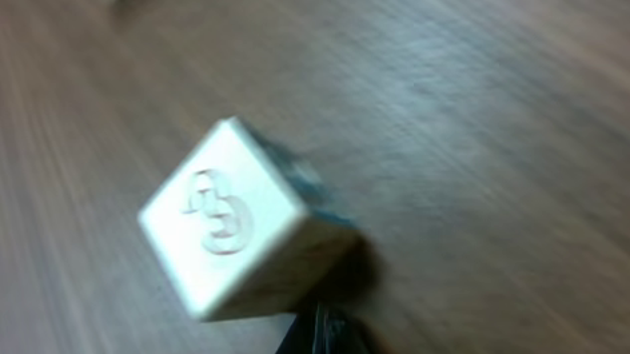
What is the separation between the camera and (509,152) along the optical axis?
0.302 ft

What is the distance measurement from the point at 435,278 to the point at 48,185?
0.150m

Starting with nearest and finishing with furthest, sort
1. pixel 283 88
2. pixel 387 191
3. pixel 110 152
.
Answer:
pixel 387 191 → pixel 283 88 → pixel 110 152

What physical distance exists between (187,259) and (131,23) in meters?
0.118

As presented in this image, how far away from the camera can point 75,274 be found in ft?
0.489

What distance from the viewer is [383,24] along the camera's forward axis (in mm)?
113

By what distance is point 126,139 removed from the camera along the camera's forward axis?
0.499ft

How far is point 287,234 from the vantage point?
0.262ft

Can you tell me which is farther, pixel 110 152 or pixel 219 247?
pixel 110 152

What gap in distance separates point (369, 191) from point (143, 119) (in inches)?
3.46

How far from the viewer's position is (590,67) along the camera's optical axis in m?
0.088

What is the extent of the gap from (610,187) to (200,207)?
8.0 cm

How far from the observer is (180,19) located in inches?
6.00

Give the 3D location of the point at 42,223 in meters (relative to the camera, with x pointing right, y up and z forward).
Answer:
(-0.103, -0.018, 0.164)

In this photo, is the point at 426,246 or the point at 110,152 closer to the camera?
the point at 426,246

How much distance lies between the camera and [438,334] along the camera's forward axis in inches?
3.59

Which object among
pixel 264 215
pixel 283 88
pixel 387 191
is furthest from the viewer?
pixel 283 88

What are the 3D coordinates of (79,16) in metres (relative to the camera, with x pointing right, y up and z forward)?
(-0.100, 0.068, 0.184)

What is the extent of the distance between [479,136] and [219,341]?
8.4 cm

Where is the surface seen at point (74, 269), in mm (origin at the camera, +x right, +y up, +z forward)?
(-83, -32, 150)

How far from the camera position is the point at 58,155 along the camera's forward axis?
16.9 cm

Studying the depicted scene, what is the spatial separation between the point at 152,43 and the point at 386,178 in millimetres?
104
